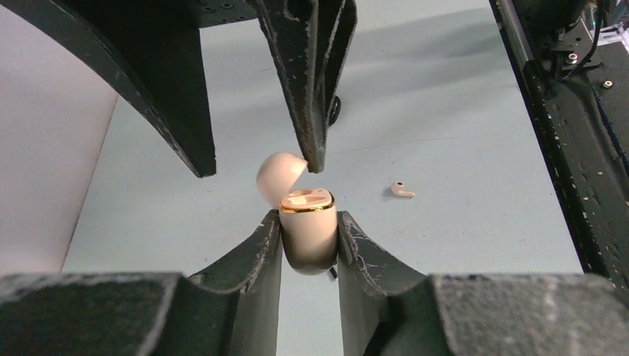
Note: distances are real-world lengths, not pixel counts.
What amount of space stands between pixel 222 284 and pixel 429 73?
1.638ft

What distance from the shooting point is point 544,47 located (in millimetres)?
451

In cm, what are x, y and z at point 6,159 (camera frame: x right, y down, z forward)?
(-43.1, -2.7, 43.9)

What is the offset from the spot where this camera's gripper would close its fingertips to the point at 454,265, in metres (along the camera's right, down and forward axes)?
(0.163, 0.084, 0.224)

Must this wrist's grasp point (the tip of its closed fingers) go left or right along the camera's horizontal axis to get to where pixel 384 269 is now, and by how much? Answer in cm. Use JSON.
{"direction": "right", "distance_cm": 1.9}

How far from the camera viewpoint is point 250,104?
1.792 ft

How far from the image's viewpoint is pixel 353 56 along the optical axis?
53.8cm

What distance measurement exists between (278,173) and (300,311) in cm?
30.9

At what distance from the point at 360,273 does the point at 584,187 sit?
1.396 ft

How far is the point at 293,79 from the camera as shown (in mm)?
116

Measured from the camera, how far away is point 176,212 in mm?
490

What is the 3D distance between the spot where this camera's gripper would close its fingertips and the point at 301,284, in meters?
0.279

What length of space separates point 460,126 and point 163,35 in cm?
42.1

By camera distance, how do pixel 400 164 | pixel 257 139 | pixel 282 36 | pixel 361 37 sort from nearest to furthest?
pixel 282 36, pixel 400 164, pixel 257 139, pixel 361 37

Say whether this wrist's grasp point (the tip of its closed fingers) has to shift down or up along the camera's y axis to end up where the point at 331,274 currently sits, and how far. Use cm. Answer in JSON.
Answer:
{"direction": "down", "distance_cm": 10.1}

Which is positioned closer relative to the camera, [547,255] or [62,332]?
[62,332]

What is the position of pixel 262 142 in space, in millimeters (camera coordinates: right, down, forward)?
(-86, -58, 507)

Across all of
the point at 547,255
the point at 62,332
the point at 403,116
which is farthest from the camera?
the point at 403,116

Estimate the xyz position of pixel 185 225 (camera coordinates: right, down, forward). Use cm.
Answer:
(-19.7, 7.0, 47.6)

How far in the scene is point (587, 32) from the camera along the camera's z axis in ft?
1.454

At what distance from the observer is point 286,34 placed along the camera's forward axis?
0.103 m

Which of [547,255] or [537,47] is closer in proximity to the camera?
[547,255]

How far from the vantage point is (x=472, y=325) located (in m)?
0.031

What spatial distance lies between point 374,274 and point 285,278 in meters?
0.355

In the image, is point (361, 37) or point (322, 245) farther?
point (361, 37)

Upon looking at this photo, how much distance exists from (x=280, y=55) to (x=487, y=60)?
47.7cm

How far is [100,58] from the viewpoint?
88 mm
